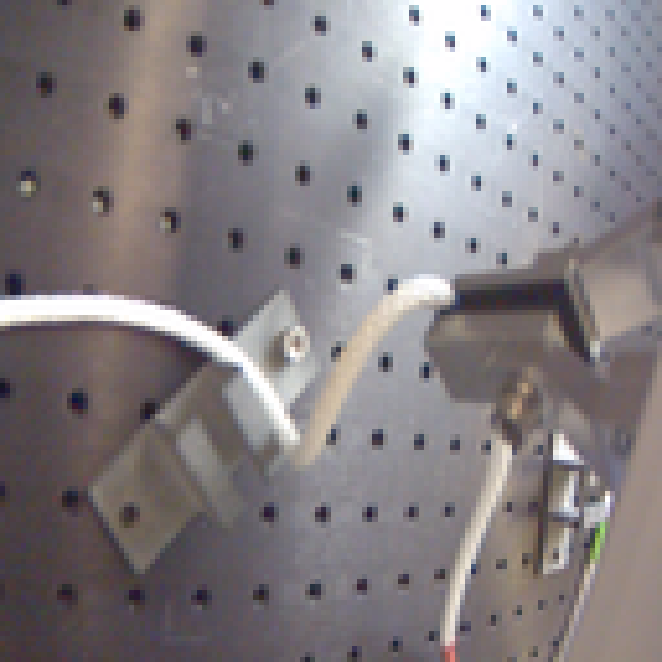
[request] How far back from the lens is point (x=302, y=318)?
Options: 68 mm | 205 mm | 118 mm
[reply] 205 mm
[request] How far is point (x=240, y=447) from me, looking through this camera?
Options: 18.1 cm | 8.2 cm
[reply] 18.1 cm
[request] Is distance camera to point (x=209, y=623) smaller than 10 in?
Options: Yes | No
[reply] Yes
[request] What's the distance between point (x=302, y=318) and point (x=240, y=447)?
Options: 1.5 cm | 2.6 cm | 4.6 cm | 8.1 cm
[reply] 4.6 cm
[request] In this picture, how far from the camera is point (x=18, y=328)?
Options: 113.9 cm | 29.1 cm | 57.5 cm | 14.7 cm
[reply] 14.7 cm
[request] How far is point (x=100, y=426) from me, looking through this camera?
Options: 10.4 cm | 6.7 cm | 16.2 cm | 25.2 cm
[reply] 16.2 cm
